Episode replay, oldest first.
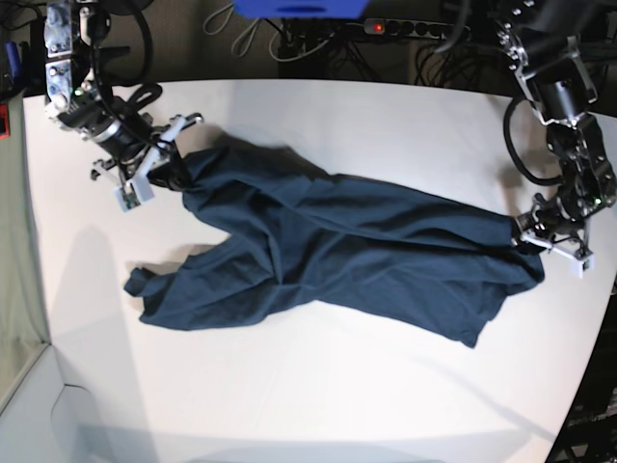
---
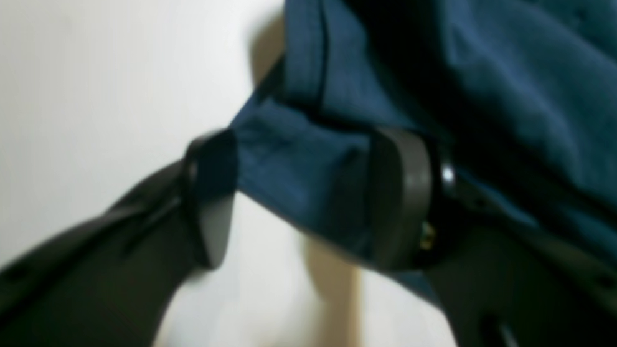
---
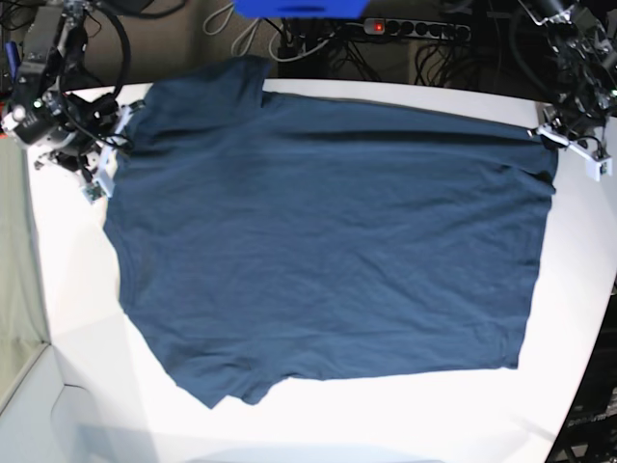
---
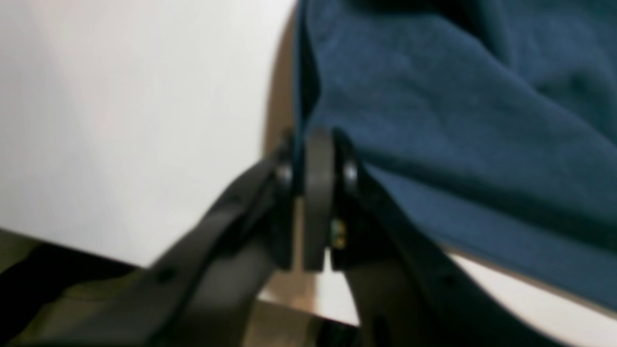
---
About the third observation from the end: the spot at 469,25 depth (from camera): 13.3 centimetres
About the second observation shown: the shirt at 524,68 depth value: 13.7 centimetres
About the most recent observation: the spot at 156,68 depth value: 10.5 centimetres
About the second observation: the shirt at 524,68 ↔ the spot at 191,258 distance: 14.4 centimetres
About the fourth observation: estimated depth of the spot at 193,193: 11.4 centimetres
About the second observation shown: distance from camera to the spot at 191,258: 9.3 centimetres
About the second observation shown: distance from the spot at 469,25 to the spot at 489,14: 1.3 centimetres
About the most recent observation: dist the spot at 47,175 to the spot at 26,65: 3.4 centimetres
